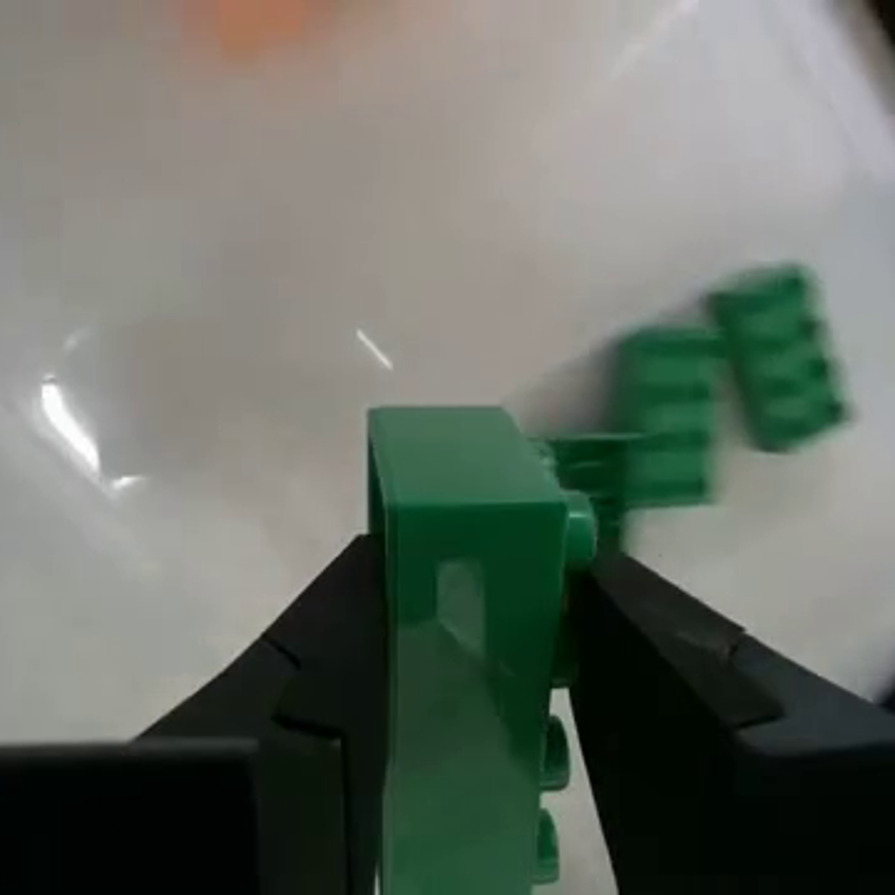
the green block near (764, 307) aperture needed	0.033 meters
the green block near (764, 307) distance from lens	0.277 meters
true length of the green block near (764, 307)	0.062 meters
